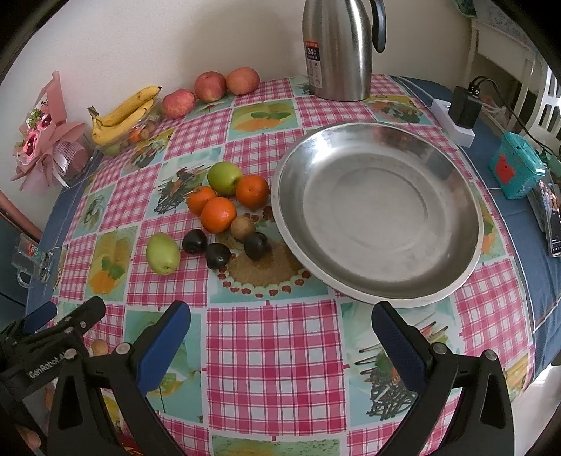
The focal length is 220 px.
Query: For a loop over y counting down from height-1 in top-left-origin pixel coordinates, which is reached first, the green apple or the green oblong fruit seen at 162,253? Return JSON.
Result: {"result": "the green oblong fruit"}
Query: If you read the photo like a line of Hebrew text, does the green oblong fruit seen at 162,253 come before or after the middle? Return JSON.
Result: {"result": "after"}
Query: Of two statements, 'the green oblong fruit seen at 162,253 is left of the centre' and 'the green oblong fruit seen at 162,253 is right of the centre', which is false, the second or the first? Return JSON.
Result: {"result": "the second"}
